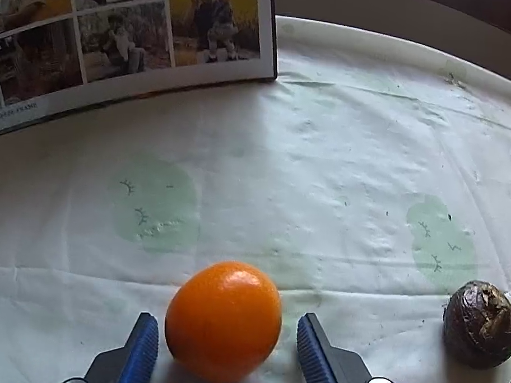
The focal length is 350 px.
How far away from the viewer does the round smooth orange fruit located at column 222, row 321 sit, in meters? Approximately 0.10 m
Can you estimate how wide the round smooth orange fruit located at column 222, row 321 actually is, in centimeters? Approximately 4 cm
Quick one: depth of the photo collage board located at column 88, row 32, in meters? Approximately 0.20 m
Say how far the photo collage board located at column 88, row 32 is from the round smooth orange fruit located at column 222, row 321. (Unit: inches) Approximately 8 in
